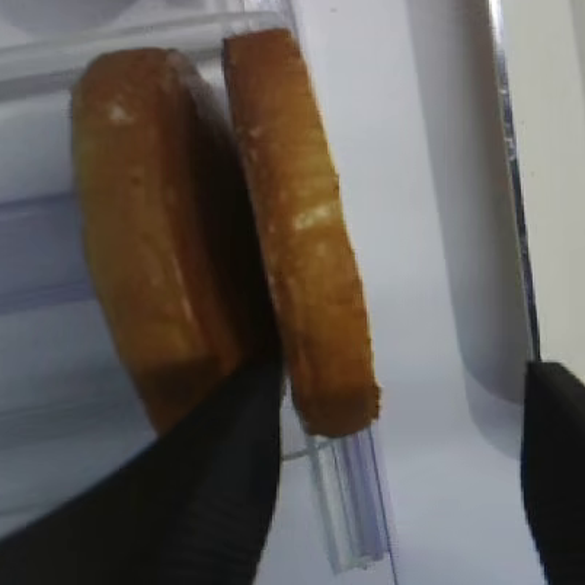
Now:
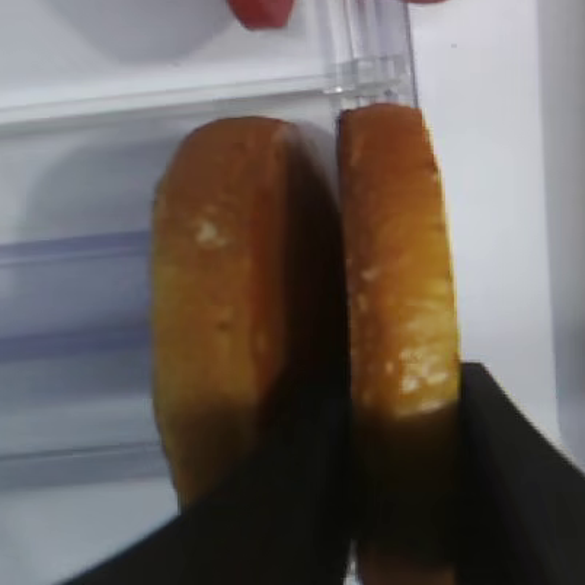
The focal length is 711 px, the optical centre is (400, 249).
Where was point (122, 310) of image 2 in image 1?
[55, 266]
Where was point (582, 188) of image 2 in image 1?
[456, 128]
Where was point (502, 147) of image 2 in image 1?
[384, 96]
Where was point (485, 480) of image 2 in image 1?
on the gripper
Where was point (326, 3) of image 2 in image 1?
out of view
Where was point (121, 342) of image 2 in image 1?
[55, 297]
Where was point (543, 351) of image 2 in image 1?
[438, 279]
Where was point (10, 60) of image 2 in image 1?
out of view
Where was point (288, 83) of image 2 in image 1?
[193, 49]
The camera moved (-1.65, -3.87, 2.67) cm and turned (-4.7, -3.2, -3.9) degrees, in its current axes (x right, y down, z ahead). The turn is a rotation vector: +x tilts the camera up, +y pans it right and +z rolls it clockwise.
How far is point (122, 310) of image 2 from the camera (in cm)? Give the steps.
Match in image 1: (55, 266)
Lens distortion: small
With the camera's turn undone = (55, 266) rotated by (4.7, 3.2, 3.9) degrees = (104, 186)
Shift in y = 186 - 310 = -124 px
Pixels from centre = 186 - 249 = -63 px
Depth = (focal length * move down - pixels from centre * move ahead) / shift = (711 * (-3.87) - (-63) * 2.67) / (-124) = (-2751.57 - (-168.21)) / (-124) = -2583.36 / (-124) = 20.8 cm
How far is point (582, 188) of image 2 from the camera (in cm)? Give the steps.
Match in image 1: (456, 128)
Lens distortion: small
With the camera's turn undone = (456, 128) rotated by (4.7, 3.2, 3.9) degrees = (508, 72)
Shift in y = 72 - 188 = -116 px
Pixels from centre = 72 - 249 = -177 px
Depth = (focal length * move down - pixels from centre * move ahead) / shift = (711 * (-3.87) - (-177) * 2.67) / (-116) = (-2751.57 - (-472.59)) / (-116) = -2278.98 / (-116) = 19.6 cm
